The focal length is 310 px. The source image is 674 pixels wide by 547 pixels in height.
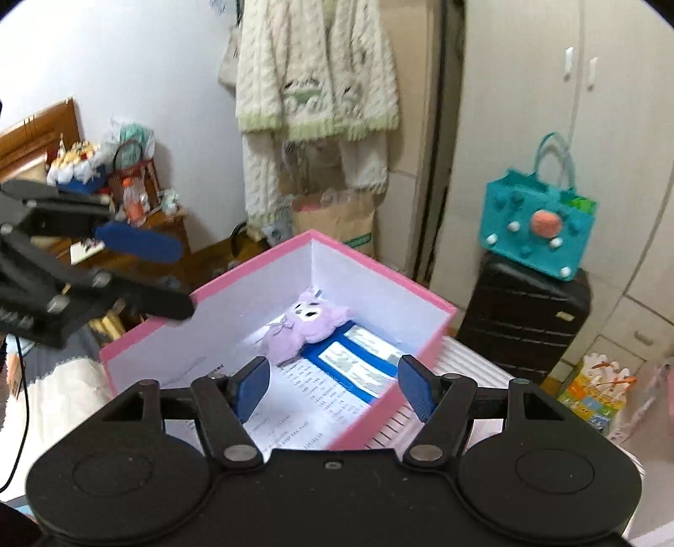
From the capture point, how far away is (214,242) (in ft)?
5.187

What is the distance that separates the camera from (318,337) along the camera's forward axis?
1.162ft

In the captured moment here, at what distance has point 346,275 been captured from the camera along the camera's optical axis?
14.94 inches

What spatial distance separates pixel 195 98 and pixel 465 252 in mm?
1295

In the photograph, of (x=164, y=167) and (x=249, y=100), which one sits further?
(x=164, y=167)

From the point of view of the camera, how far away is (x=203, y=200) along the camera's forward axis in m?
1.415

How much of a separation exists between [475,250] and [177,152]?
1304 millimetres

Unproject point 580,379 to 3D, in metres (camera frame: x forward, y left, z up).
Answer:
(0.815, -0.876, -0.308)

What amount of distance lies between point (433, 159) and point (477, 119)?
0.816ft

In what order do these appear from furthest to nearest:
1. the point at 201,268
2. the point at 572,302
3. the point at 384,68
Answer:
the point at 201,268, the point at 384,68, the point at 572,302

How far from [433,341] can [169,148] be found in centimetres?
138.7

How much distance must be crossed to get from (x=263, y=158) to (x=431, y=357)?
2.697 feet

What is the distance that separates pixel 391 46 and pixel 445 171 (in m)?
0.521

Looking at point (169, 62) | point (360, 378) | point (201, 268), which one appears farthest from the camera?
point (201, 268)

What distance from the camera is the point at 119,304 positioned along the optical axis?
107 mm

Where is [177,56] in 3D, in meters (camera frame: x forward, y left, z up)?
(0.924, 0.649, 0.994)

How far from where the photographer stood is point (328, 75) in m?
0.778

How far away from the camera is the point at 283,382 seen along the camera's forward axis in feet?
1.133

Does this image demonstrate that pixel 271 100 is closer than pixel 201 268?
Yes

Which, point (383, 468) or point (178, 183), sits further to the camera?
point (178, 183)

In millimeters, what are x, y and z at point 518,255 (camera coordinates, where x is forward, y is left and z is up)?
(732, -501, 99)

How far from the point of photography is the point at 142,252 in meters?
0.159

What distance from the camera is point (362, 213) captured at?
118.8 cm
